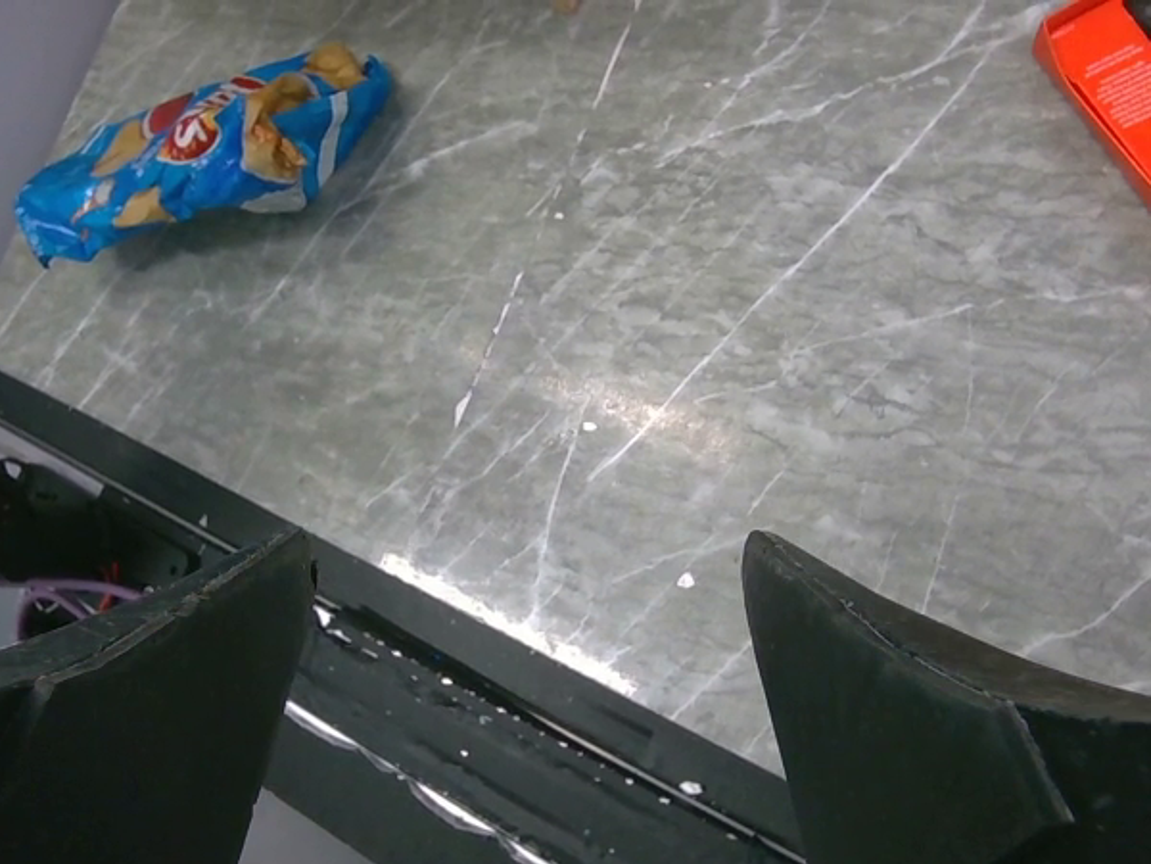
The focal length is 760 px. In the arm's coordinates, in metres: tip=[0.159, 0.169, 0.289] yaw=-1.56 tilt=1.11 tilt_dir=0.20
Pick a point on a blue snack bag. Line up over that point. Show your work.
Blue snack bag: at (254, 143)
Spot straight below the gripper: (732, 591)
Error right in the picture ≈ -0.251 m
Error up in the picture ≈ 0.260 m
Picture right, in the arm's axes = (cos(yaw), sin(yaw)) = (cos(-1.56), sin(-1.56)) = (0.011, -1.000)
Picture up, in the arm's axes = (-sin(yaw), cos(yaw)) = (1.000, 0.011)
Move = error right × picture right + error up × picture up = -0.251 × (0.011, -1.000) + 0.260 × (1.000, 0.011) = (0.257, 0.254) m
New position = tip + move = (0.159, 0.169) + (0.257, 0.254) = (0.416, 0.423) m
Distance to move = √(0.257² + 0.254²) = 0.361 m
Lined up to begin with (within 0.02 m)? 0.361 ≥ 0.02, so no
